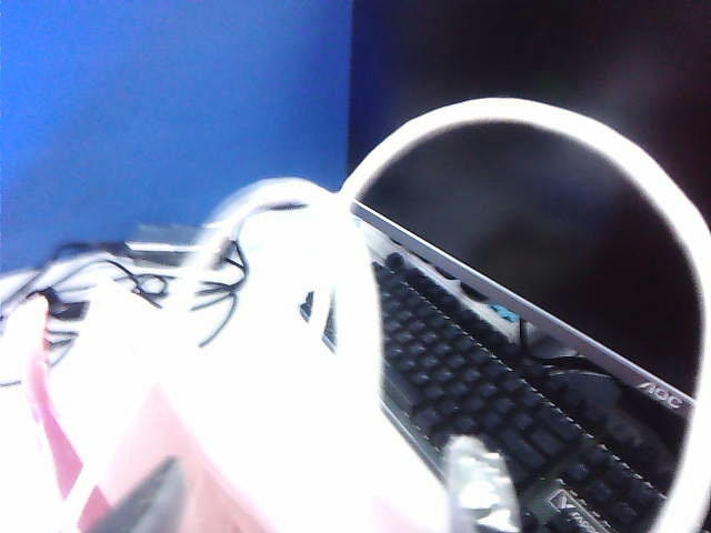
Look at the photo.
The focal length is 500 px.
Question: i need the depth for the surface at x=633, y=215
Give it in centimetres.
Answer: 29.2

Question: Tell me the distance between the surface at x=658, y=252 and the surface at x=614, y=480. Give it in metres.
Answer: 0.181

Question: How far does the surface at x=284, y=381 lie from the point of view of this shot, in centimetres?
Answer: 48.4

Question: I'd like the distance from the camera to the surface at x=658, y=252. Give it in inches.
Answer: 11.4

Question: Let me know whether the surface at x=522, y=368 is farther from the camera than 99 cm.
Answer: No

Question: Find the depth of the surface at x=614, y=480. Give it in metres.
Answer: 0.367

